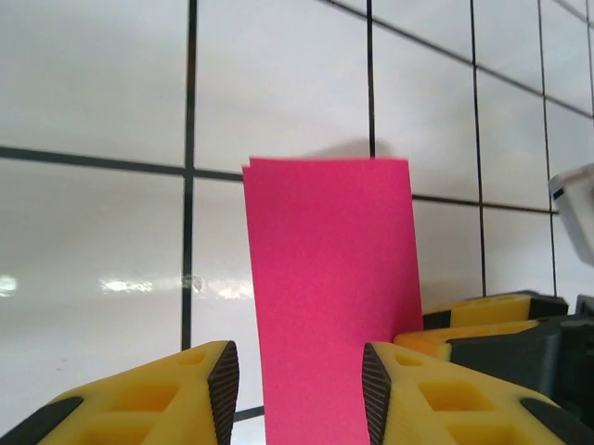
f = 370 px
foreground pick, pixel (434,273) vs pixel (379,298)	pixel (379,298)
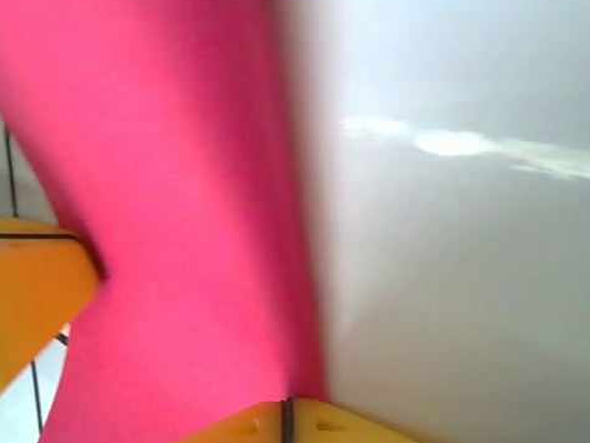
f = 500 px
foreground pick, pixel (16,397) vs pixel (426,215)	pixel (426,215)
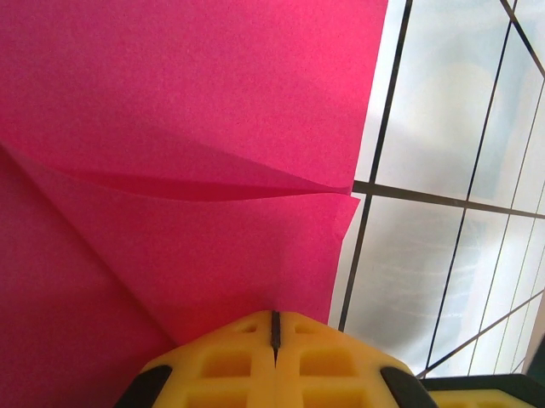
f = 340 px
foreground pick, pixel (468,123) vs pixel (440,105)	pixel (440,105)
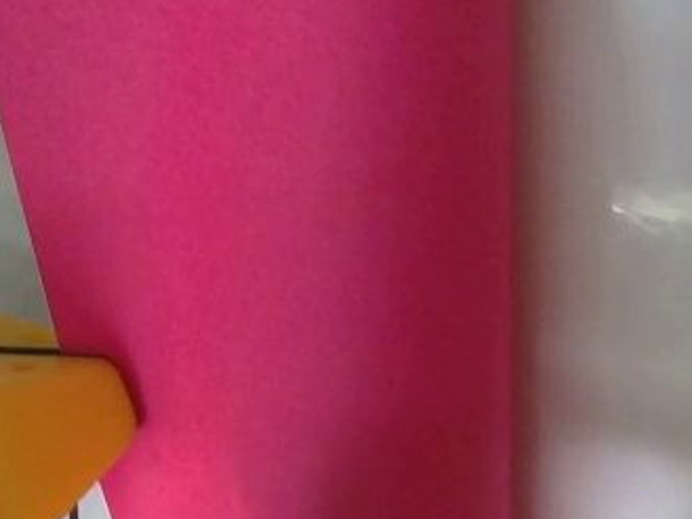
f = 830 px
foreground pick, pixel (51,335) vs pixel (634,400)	pixel (634,400)
